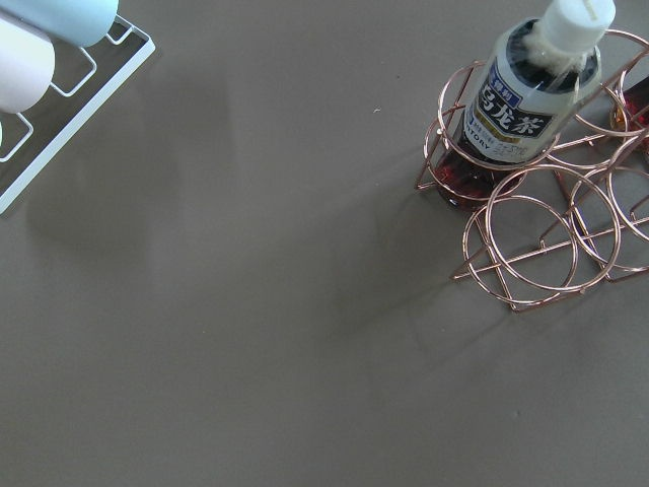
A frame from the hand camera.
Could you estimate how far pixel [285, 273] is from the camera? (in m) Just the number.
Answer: 0.416
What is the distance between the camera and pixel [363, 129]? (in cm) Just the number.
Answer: 45.3
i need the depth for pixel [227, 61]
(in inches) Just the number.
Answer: 18.7
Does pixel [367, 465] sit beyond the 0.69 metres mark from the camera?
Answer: Nope
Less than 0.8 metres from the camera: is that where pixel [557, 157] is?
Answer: Yep
